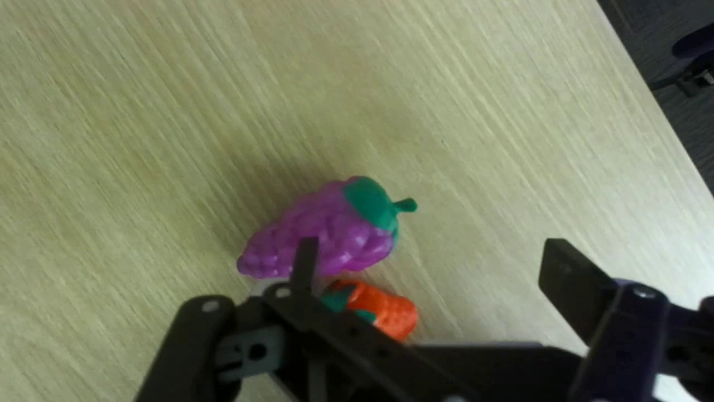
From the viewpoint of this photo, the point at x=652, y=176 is 22.7 centimetres away.
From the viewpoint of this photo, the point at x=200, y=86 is 19.8 centimetres away.
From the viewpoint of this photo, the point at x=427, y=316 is 21.9 centimetres away.
